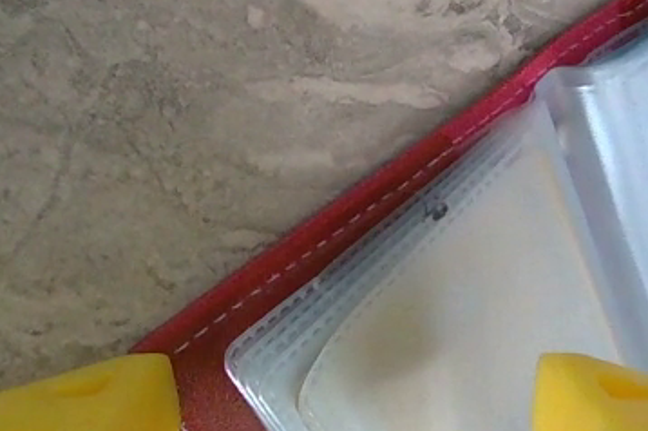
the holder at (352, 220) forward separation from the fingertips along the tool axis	2.1 cm
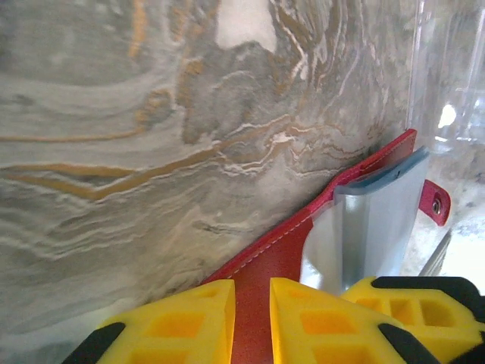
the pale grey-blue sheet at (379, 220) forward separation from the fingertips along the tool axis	4.7 cm
